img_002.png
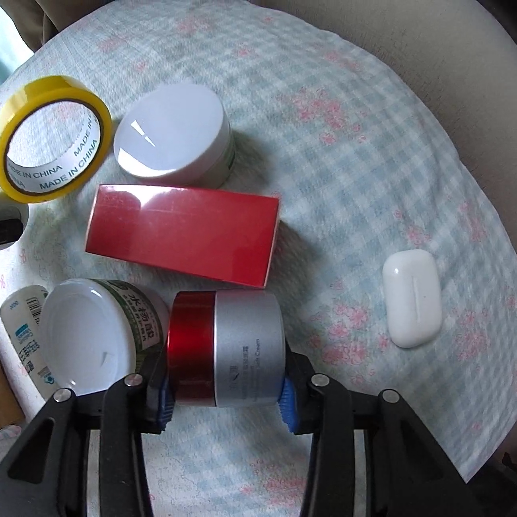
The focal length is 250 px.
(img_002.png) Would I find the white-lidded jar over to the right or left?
left
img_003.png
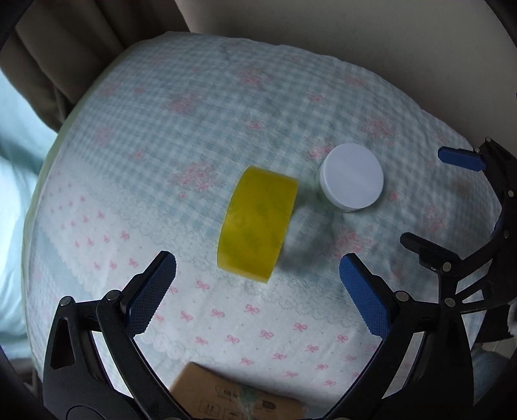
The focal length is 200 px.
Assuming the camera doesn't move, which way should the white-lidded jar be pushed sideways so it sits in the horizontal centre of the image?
left
